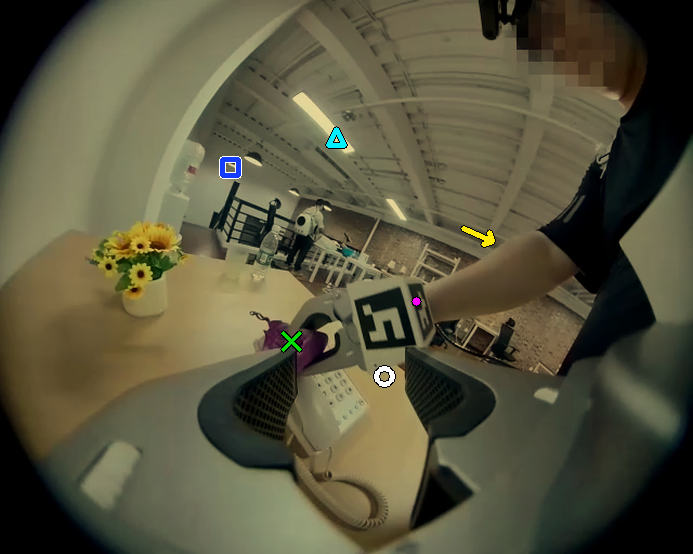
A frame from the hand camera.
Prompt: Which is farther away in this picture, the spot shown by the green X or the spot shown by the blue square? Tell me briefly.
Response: It's the spot shown by the blue square.

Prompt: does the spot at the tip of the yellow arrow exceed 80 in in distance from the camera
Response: yes

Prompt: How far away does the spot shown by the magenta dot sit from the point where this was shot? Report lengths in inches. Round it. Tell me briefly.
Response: About 5 in from the camera.

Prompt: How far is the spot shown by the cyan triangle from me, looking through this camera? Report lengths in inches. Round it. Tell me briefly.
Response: Roughly 81 in from the viewpoint.

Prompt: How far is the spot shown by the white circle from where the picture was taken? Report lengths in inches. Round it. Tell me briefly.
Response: Maybe 17 in.

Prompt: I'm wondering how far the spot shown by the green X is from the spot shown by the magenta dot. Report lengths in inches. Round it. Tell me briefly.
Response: Around 6 in, point to point.

